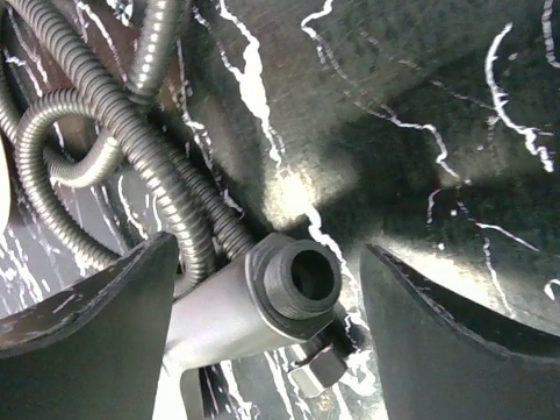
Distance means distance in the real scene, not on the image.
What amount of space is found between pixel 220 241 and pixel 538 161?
119 mm

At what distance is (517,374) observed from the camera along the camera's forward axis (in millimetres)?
54

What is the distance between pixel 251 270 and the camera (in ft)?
0.420

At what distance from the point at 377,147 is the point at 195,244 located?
0.268 ft

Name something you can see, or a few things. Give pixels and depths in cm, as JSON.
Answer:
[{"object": "small metal fitting", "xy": [321, 363], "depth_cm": 17.6}]

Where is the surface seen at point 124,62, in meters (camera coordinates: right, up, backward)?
(-0.071, 0.068, -0.205)

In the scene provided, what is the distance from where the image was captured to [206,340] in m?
0.165

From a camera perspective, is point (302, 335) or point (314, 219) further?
point (314, 219)

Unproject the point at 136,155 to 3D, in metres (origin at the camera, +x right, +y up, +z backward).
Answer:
(-0.054, 0.020, -0.168)

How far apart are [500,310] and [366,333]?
5.3cm

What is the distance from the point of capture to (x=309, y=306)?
0.122 metres

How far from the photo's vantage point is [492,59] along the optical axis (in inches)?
4.78

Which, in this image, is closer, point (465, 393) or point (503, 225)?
point (465, 393)

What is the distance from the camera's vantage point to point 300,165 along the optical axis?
17.0cm

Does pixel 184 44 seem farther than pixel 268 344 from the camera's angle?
Yes

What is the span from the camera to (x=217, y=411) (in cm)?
26.5

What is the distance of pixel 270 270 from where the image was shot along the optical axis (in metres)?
0.124

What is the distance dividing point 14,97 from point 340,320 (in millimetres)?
238
